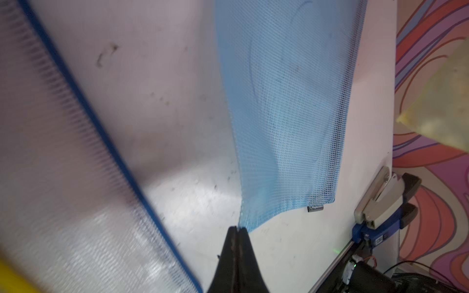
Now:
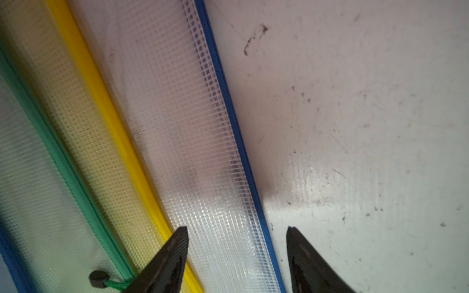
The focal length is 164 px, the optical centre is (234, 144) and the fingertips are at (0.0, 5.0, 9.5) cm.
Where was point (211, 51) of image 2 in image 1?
[57, 62]
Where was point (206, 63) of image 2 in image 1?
[54, 76]
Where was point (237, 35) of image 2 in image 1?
[86, 49]
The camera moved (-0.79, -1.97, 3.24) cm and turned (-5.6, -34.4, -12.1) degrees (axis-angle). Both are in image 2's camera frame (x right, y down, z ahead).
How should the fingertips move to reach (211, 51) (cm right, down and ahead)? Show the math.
In image 1: (57, 62)
Lens distortion: small
Corrected for the turn = (57, 62) rotated by (5.6, 34.4, 12.1) degrees = (208, 51)
Disparity in x = 208 − 211 = -3 px, too small to triangulate
Depth by eye ≈ 8.9 cm
Right of the camera ≈ -1.3 cm
Down from the camera ≈ -4.8 cm
From the fingertips = (right, down, depth) − fingertips = (-1.3, -4.8, 8.9) − (0.0, 5.0, 9.5) = (-1.3, -9.8, -0.6) cm
Between the fingers? no
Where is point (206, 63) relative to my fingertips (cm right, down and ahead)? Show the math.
In image 1: (54, 76)
Lens distortion: small
Corrected for the turn = (54, 76) rotated by (5.6, 34.4, 12.1) degrees = (205, 62)
Disparity in x = 205 − 206 = -1 px, too small to triangulate
Depth by eye ≈ 9.1 cm
Right of the camera ≈ -1.6 cm
Down from the camera ≈ -4.2 cm
From the fingertips = (right, down, depth) − fingertips = (-1.6, -4.2, 9.1) − (0.0, 5.0, 9.5) = (-1.6, -9.2, -0.4) cm
Between the fingers? no
